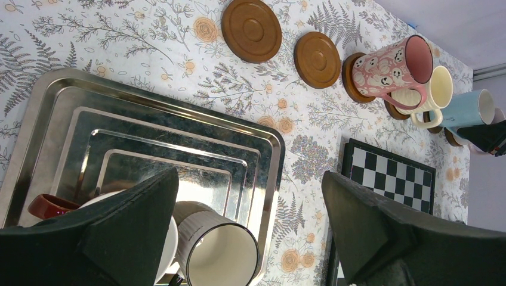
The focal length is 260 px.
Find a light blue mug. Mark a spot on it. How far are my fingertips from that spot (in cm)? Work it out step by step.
Where the fingertips would meet: at (250, 178), depth: about 14.9 cm
Light blue mug: at (469, 111), depth: about 57.8 cm
Ahead = object depth - fingertip depth = 57.8 - 14.9 = 42.9 cm
Right of the fingertips: about 49.4 cm
Down from the fingertips: about -9.6 cm
Distance = sqrt(ahead^2 + right^2 + down^2) = sqrt(42.9^2 + 49.4^2 + (-9.6)^2) = 66.1 cm
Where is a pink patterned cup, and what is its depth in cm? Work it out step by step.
Position in the image: (392, 70)
Edges: (384, 47), (410, 110)
Apparent size = sqrt((410 - 384)^2 + (110 - 47)^2) = 68 px
Physical size: about 12.7 cm
Distance from the camera = focal length * physical size / apparent size = 260 * 12.7 / 68 = 48.6 cm
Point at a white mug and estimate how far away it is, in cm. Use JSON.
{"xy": [438, 87], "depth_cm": 56.1}
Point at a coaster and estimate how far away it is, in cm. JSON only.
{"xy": [250, 23], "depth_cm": 42.6}
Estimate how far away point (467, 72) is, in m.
0.801
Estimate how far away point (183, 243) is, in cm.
28.9
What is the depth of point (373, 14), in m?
0.594
